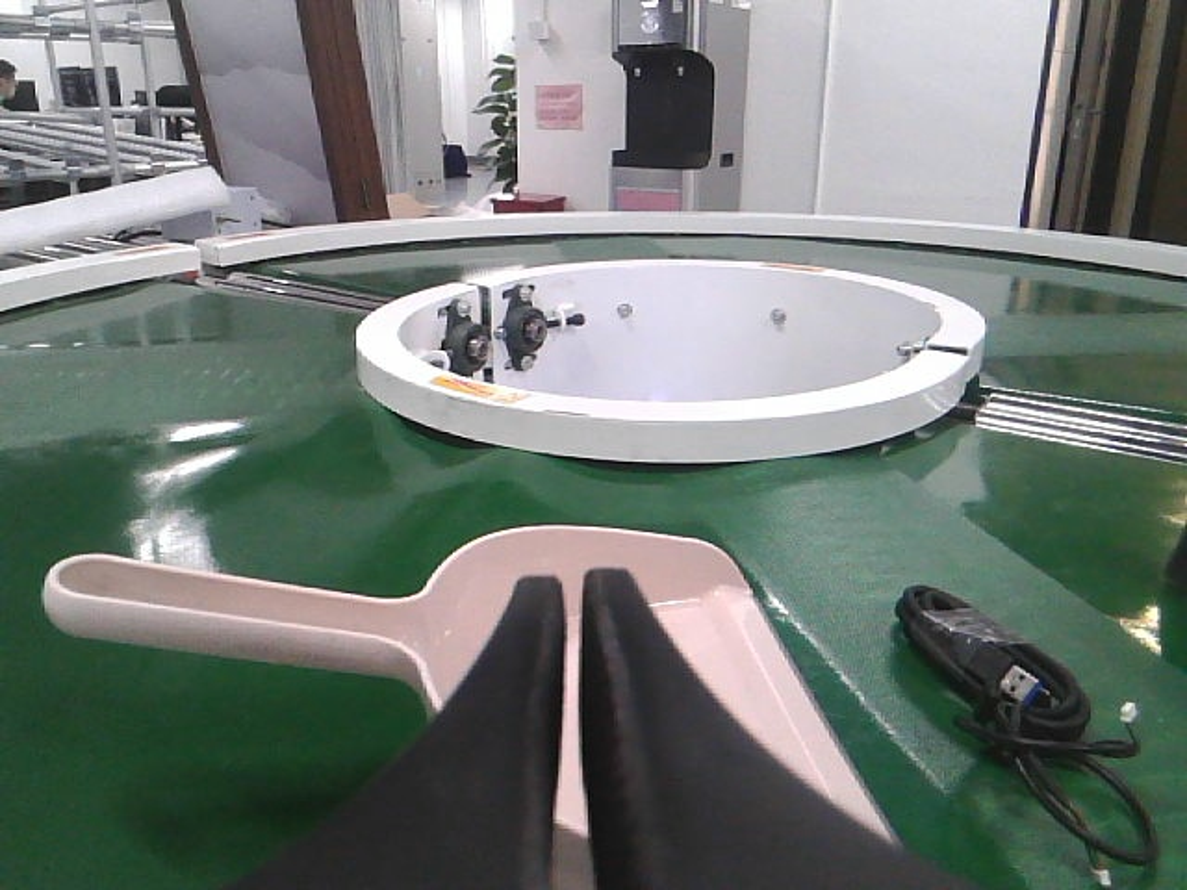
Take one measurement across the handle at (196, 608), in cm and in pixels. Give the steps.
Actual size ≈ 12.2 cm
Endpoints: (46, 585), (414, 643)
Apparent size = √((414 − 46)² + (643 − 585)²) = 373 px
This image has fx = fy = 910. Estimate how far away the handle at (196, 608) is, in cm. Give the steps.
Distance from the camera = focal length × actual size / apparent size = 910 × 12.2 / 373 = 29.8 cm
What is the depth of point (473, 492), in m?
0.605
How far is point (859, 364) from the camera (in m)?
1.054
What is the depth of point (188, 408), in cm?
76.5
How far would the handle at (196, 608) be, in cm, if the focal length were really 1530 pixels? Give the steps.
Distance from the camera = focal length × actual size / apparent size = 1530 × 12.2 / 373 = 50.0 cm
